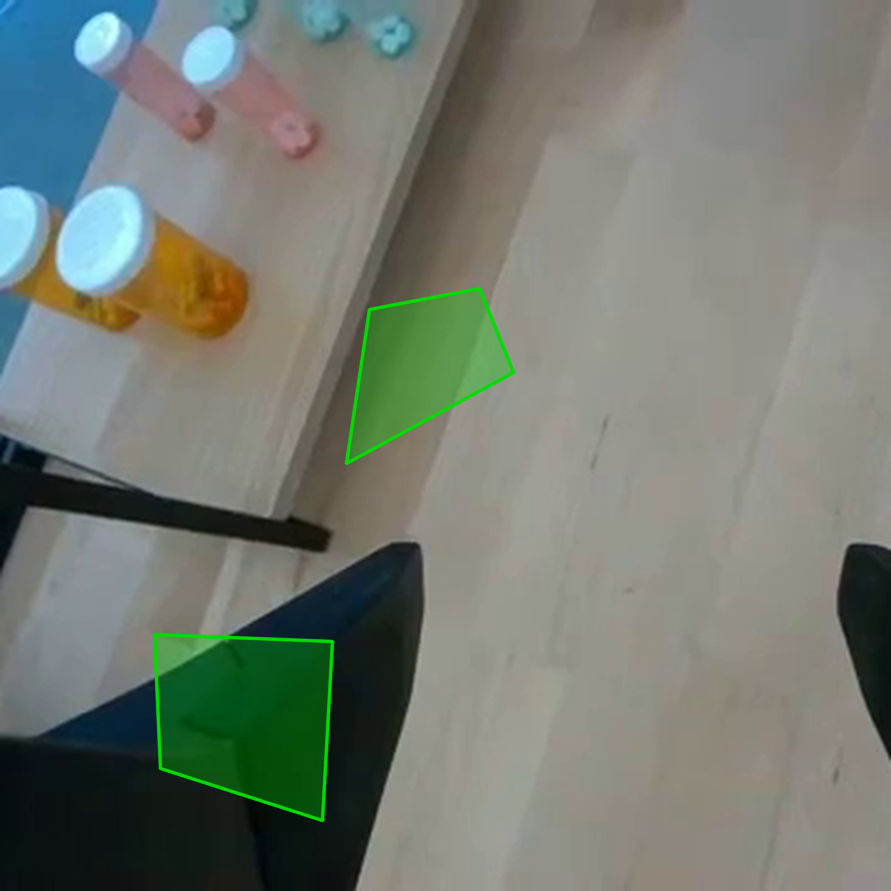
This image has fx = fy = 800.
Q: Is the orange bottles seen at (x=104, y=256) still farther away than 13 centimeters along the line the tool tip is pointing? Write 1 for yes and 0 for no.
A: 1
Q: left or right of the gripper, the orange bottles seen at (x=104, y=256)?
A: My answer: left.
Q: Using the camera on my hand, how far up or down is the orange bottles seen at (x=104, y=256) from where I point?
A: Roughly 2.2 centimeters up.
